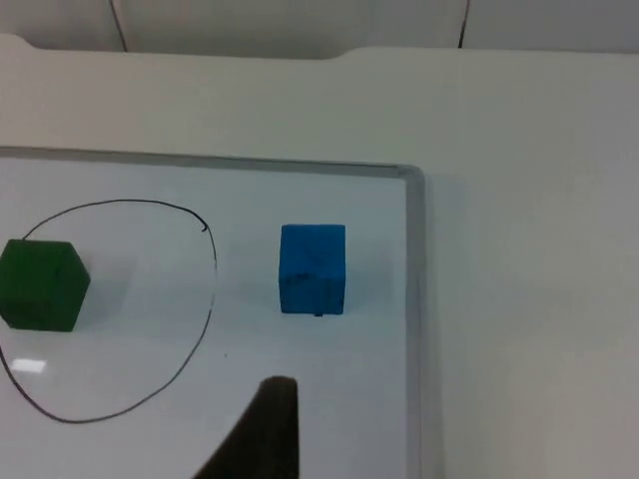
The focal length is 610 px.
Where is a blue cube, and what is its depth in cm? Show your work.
Location: (313, 268)
Opposite edges: (312, 225), (312, 313)
Apparent span = 313 - 225 = 88 px
Actual span ~ 6.9 cm
Distance from the camera = focal length * actual span / apparent span = 610 * 6.9 / 88 = 47.8 cm
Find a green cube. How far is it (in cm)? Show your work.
Location: (39, 284)
Opposite edges: (42, 331), (46, 241)
Apparent span = sqrt((46 - 42)**2 + (331 - 241)**2) = 90 px
Actual span ~ 6.9 cm
Distance from the camera = focal length * actual span / apparent span = 610 * 6.9 / 90 = 46.8 cm
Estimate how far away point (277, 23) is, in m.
0.713
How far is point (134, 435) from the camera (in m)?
0.421
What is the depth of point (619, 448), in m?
0.410
